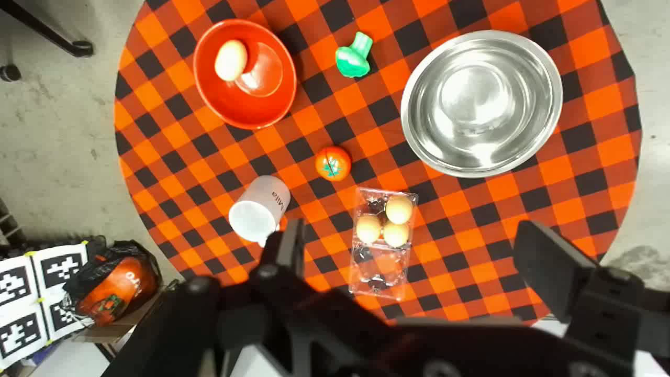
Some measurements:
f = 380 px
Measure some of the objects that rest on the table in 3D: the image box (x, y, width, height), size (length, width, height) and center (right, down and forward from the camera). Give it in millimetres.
green plastic toy: [336, 32, 36, 45], [57, 45, 52], [28, -192, 551] mm
silver metal bowl: [401, 30, 162, 148], [192, 189, 75], [196, -121, 537] mm
red tomato: [315, 146, 36, 35], [55, 49, 50], [-1, -47, 637] mm
red bowl: [194, 19, 103, 110], [157, 143, 49], [-136, -176, 599] mm

